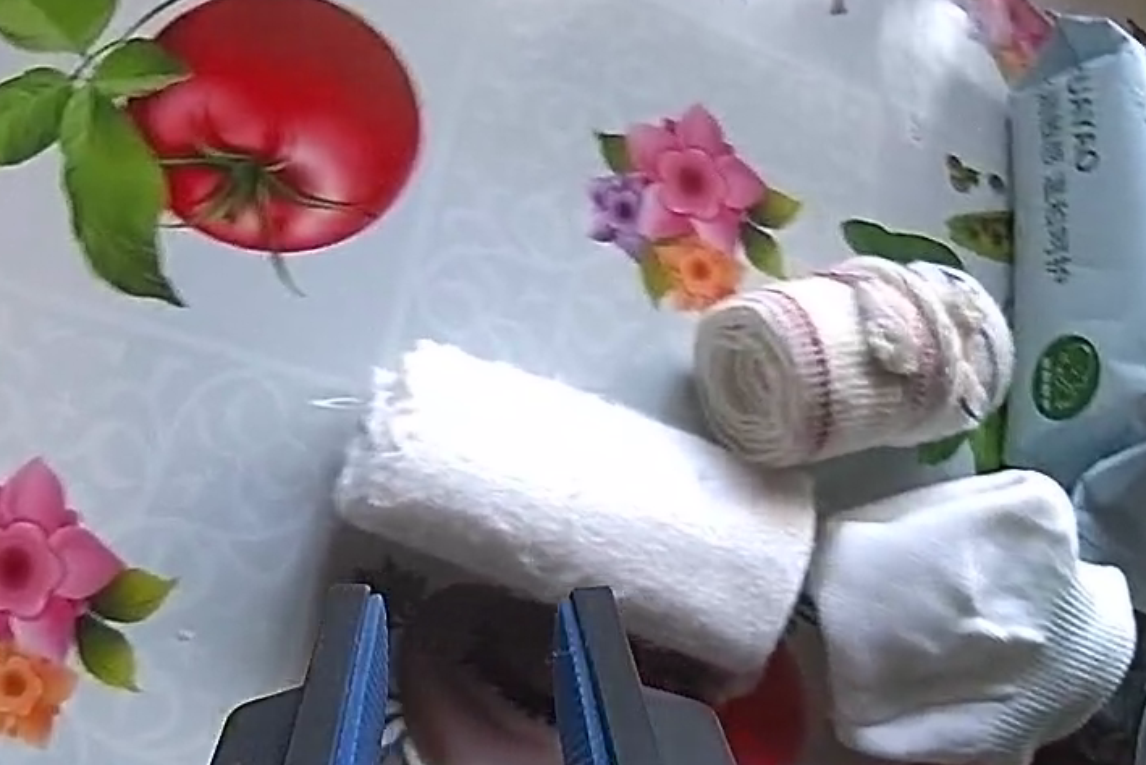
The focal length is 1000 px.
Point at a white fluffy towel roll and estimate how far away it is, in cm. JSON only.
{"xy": [543, 489], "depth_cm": 19.0}
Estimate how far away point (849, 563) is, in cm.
20.7
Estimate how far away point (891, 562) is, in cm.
20.4
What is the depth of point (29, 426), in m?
0.192
